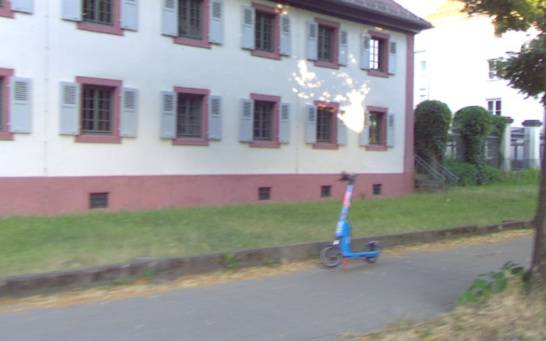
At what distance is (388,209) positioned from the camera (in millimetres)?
14991

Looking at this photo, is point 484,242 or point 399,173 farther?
point 399,173

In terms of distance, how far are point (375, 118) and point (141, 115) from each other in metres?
11.1

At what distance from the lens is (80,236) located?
896cm

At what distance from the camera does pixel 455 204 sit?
16840 millimetres

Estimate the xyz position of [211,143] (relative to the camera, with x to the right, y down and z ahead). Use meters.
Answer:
(-1.96, -0.84, 17.74)

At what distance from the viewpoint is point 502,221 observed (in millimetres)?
11638

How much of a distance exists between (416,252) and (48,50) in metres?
10.5

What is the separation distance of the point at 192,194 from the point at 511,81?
1022cm

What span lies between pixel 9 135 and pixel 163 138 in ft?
14.7

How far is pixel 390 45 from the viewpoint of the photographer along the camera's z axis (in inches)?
932

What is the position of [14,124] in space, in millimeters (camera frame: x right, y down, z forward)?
(-6522, -1118, 13568)

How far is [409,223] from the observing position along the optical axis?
11.6m

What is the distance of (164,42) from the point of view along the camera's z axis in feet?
54.0

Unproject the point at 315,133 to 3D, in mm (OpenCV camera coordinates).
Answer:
(1545, -1315, 20780)

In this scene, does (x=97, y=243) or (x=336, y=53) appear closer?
(x=97, y=243)

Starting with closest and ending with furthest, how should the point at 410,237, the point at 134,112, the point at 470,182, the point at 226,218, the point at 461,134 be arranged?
the point at 410,237
the point at 226,218
the point at 134,112
the point at 470,182
the point at 461,134

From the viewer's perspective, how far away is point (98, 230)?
8.96 meters

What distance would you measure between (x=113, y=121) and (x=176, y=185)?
106 inches

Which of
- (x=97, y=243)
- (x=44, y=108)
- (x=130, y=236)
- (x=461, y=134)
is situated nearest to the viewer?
(x=97, y=243)

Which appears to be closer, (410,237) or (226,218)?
(410,237)

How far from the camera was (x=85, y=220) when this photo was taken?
1060 cm

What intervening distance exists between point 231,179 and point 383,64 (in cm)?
930
